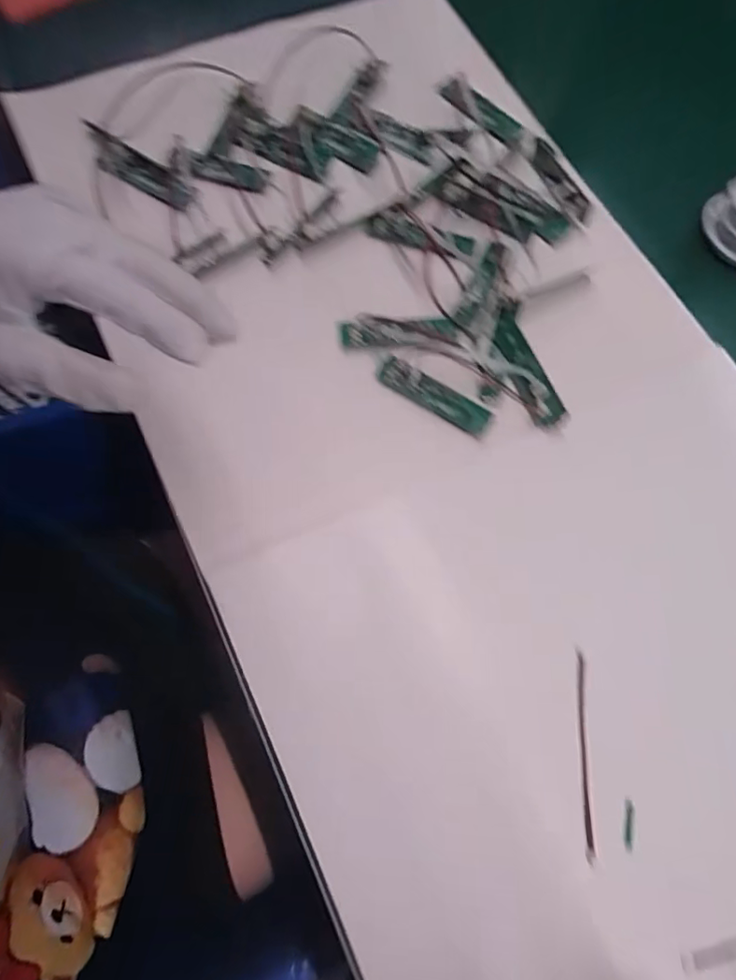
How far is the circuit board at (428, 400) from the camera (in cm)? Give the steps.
Opposite edges: (380, 364), (488, 427)
Real size ≈ 8.4 cm
Size in pixels = √((488 - 380)² + (427 - 364)²) = 125 px
Focal length ≈ 530 px
Depth = focal length · real size / size in pixels = 530 · 8.4 / 125 = 35.6 cm
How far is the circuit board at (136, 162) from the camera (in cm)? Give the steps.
Opposite edges: (88, 134), (194, 196)
Real size ≈ 9.3 cm
Size in pixels = √((194 - 88)² + (196 - 134)²) = 123 px
Depth = focal length · real size / size in pixels = 530 · 9.3 / 123 = 40.1 cm
